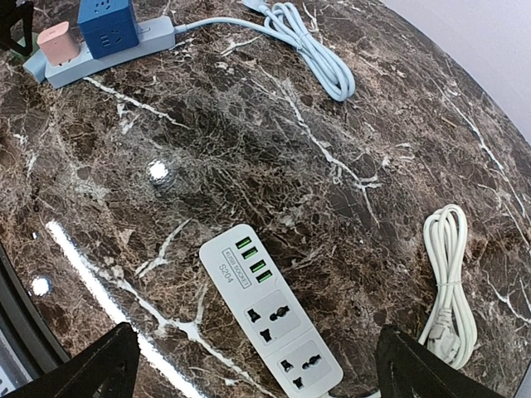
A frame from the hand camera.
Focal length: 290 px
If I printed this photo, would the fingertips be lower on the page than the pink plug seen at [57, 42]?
Yes.
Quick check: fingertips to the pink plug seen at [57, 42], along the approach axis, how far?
Around 22.9 centimetres to go.
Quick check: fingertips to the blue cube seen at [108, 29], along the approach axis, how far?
Around 23.4 centimetres to go.
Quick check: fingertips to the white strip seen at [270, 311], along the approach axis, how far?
Around 8.9 centimetres to go.
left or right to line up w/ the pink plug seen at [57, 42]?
Left!
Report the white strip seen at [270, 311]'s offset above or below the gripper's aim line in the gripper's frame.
Go 8.0 centimetres down.
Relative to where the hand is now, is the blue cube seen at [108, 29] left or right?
Should be left.
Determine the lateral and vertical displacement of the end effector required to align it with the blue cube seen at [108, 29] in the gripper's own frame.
You'd move 16.3 centimetres left and 15.0 centimetres up.
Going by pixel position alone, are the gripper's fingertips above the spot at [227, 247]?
No.
